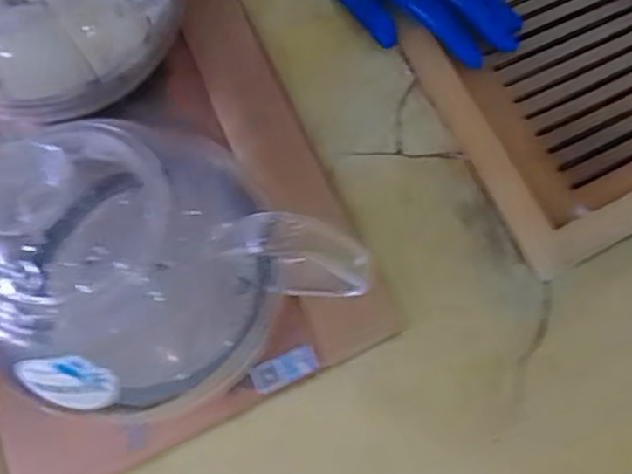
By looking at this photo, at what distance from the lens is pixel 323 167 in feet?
1.400

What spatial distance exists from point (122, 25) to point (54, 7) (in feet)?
0.121

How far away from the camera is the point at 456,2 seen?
0.447 meters

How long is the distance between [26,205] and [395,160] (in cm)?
23.4

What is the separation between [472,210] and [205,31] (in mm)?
227

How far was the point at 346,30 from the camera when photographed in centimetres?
47.0

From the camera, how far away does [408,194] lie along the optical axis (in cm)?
41.9

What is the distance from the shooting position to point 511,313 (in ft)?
1.311

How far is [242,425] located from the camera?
412mm

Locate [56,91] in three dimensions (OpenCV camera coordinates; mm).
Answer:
(-149, -89, 403)

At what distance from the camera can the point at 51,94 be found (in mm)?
404

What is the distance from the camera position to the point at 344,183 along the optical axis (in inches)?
16.62

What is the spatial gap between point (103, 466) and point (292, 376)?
119 millimetres

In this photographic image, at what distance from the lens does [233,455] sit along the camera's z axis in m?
0.412

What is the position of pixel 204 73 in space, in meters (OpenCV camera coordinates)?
(-0.072, -0.114, 0.451)

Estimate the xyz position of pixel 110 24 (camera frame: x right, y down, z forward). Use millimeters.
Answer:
(-114, -124, 382)

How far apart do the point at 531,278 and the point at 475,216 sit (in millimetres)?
54
